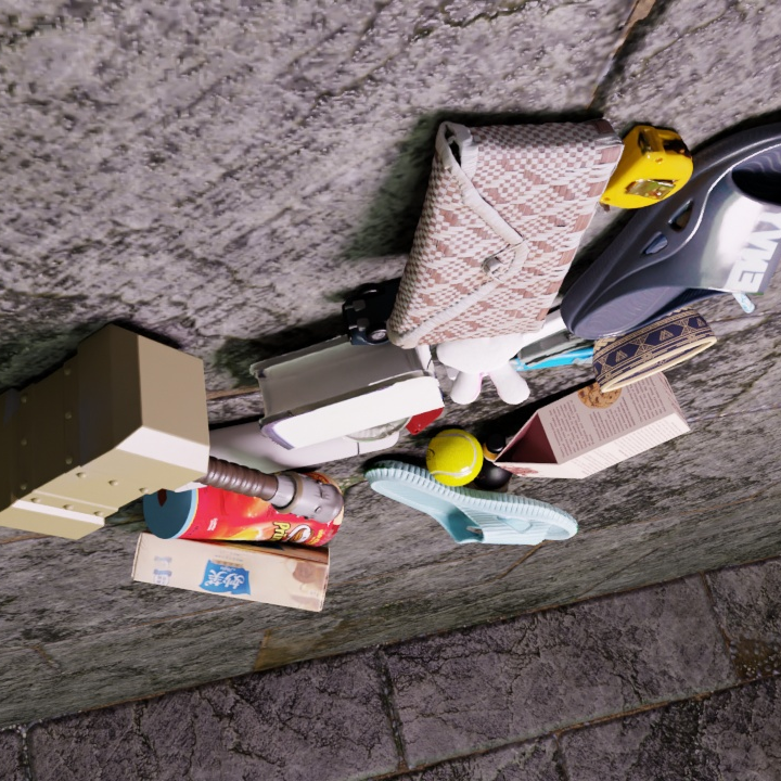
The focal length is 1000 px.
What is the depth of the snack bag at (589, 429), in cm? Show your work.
Edge pixels: (499, 466), (672, 389)
True size across the view ≈ 21.6 cm
Size in the image = √((672 − 499)² + (466 − 389)²) = 189 px
Distance from the camera = focal length × true size ÷ size in the image = 1000 × 21.6 ÷ 189 = 114.3 cm
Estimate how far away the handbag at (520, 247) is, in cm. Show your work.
Edge pixels: (389, 339), (612, 127)
True size across the view ≈ 20.6 cm
Size in the image = √((612 − 389)² + (339 − 127)²) = 308 px
Distance from the camera = focal length × true size ÷ size in the image = 1000 × 20.6 ÷ 308 = 66.9 cm
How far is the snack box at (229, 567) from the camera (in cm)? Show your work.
Edge pixels: (133, 563), (328, 580)
True size across the view ≈ 22.2 cm
Size in the image = √((328 − 133)² + (580 − 563)²) = 196 px
Distance from the camera = focal length × true size ÷ size in the image = 1000 × 22.2 ÷ 196 = 113.3 cm
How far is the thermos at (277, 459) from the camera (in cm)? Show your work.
Edge pixels: (209, 443), (396, 443)
True size across the view ≈ 18.2 cm
Size in the image = 396 − 209 = 187 px
Distance from the camera = focal length × true size ÷ size in the image = 1000 × 18.2 ÷ 187 = 97.3 cm
